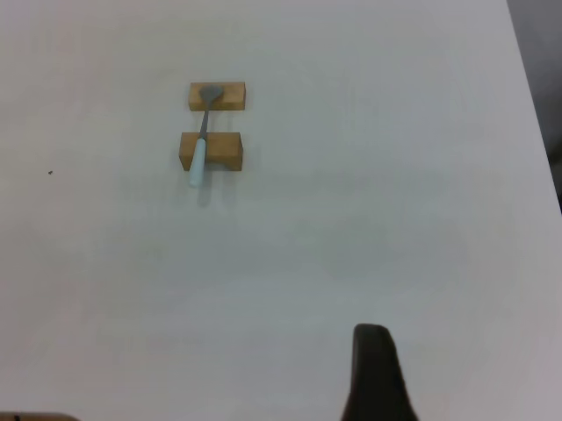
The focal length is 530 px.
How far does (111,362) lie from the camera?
0.466 meters

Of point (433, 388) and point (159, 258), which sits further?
point (159, 258)

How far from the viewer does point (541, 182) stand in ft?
1.730

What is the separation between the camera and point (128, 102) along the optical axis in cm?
60.2

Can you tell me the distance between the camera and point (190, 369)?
1.507 ft

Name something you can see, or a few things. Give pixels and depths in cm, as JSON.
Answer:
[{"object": "spoon", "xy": [201, 145], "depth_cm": 52.5}]

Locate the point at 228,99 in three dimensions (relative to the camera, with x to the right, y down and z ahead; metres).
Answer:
(-0.052, -0.126, 0.584)

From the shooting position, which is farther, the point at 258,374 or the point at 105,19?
the point at 105,19

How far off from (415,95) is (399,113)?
32 mm

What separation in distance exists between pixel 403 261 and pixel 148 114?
12.46 inches

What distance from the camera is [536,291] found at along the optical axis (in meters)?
0.477

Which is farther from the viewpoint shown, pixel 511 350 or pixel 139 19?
pixel 139 19

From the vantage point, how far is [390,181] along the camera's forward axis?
0.537 meters

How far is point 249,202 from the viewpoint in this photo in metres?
0.534

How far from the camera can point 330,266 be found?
498 millimetres

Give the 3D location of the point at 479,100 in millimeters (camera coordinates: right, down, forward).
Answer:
(218, -123, 578)

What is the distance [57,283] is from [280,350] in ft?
0.717

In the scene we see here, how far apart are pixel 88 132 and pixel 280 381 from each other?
33.8 centimetres
